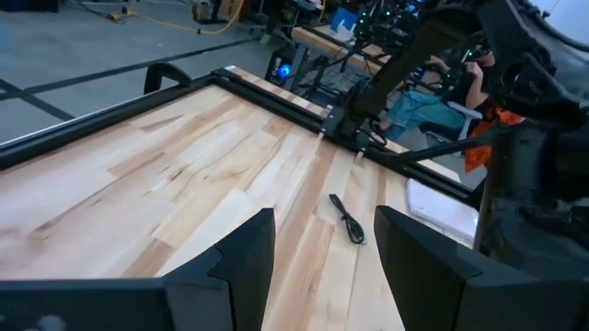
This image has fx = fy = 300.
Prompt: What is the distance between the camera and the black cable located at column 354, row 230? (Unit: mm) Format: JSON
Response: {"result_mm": 489}

